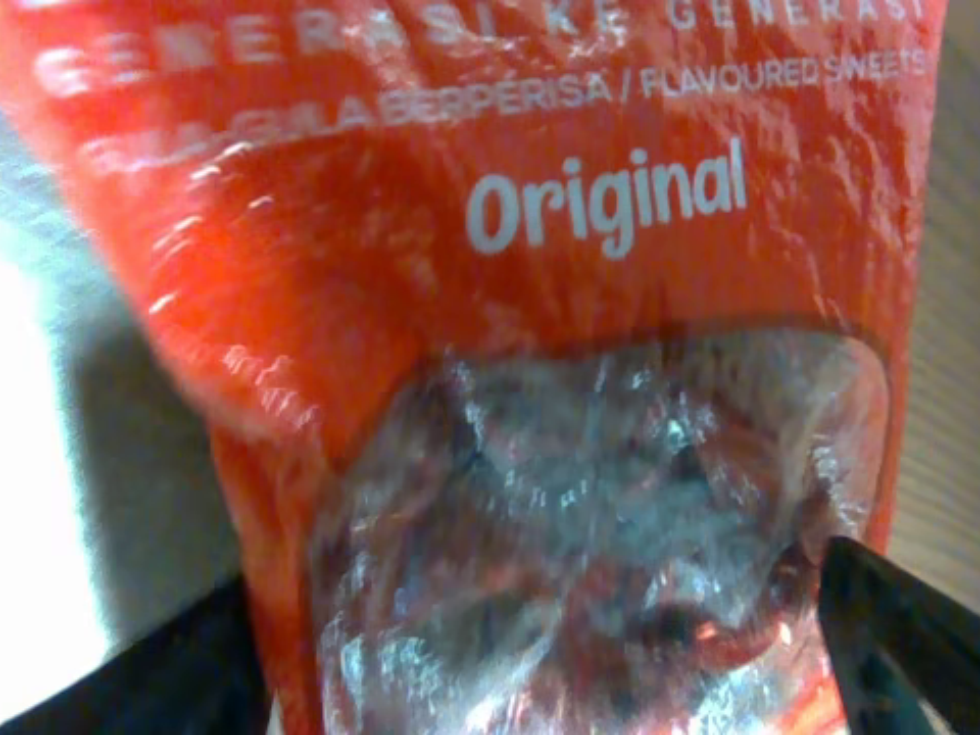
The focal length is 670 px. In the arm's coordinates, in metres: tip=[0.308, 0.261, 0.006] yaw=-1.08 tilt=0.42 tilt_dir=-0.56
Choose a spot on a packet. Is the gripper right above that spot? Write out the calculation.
Packet: pixel (507, 235)
Spot straight below the gripper: (533, 608)
Gap right in the picture ≈ -0.010 m
Gap up in the picture ≈ 0.054 m
Picture right, in the arm's axes = (cos(yaw), sin(yaw)) = (cos(-1.08), sin(-1.08)) = (0.471, -0.882)
Picture up, in the arm's axes = (-sin(yaw), cos(yaw)) = (0.882, 0.471)
Move = gap right × picture right + gap up × picture up = -0.010 × (0.471, -0.882) + 0.054 × (0.882, 0.471) = (0.043, 0.034) m
New position = tip + move = (0.308, 0.261) + (0.043, 0.034) = (0.351, 0.295) m
Distance to move = √(0.043² + 0.034²) = 0.055 m
Lined up (within 0.02 m)? 0.055 ≥ 0.02, so no
